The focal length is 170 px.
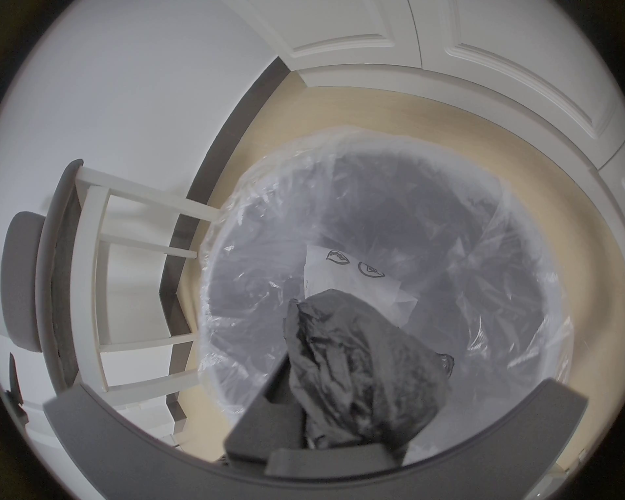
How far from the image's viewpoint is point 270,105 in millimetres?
532

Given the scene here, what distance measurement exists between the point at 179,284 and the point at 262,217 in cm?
87.8

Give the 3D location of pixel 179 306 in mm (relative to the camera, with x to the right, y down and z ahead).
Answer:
(-642, 272, 667)

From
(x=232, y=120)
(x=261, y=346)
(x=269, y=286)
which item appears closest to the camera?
(x=261, y=346)

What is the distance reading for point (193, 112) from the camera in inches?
16.00

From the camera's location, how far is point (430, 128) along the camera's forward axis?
258 millimetres

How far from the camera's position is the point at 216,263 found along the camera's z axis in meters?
0.123

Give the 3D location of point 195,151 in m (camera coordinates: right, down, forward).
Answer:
(-0.433, -0.362, 0.495)

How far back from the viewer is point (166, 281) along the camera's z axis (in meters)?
0.646

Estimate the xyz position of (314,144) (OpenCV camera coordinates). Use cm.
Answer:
(0.1, -5.9, 8.6)

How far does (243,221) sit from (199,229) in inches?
27.08

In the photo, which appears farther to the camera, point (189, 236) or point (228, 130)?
point (189, 236)

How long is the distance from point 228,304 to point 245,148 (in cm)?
62.9

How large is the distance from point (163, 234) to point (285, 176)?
0.753 meters

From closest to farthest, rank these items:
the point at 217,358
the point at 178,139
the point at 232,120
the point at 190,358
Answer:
1. the point at 217,358
2. the point at 178,139
3. the point at 232,120
4. the point at 190,358

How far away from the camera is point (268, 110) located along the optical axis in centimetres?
53.1

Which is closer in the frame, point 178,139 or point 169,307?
point 178,139

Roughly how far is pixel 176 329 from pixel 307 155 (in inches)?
32.68

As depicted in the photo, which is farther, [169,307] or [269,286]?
[169,307]

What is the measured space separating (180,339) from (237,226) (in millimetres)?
646

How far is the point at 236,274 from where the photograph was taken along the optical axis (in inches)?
5.30

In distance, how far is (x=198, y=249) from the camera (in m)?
0.624

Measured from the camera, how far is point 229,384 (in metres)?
0.110
